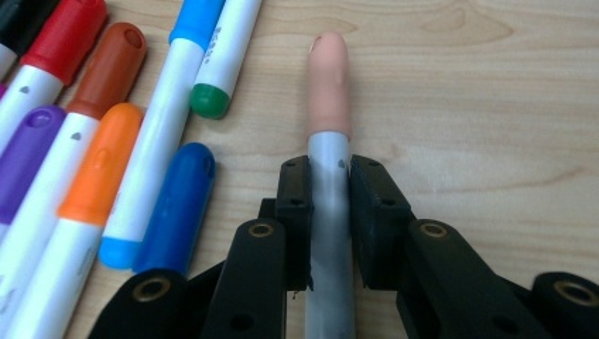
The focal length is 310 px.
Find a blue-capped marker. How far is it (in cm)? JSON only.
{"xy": [175, 205], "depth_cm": 10.2}
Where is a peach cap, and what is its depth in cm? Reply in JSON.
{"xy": [328, 85], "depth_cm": 10.0}
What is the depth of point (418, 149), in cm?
11.7
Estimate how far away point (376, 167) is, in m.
0.09
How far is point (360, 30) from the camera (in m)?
0.14
